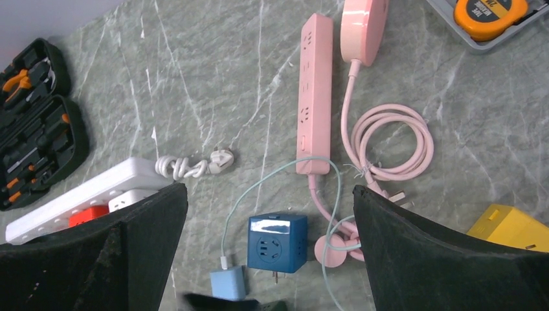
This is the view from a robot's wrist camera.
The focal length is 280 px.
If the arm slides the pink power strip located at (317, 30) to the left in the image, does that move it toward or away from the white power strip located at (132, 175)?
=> toward
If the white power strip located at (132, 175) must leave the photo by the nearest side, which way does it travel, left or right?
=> left
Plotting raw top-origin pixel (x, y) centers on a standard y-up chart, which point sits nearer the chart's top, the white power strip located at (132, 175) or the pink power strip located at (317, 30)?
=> the white power strip
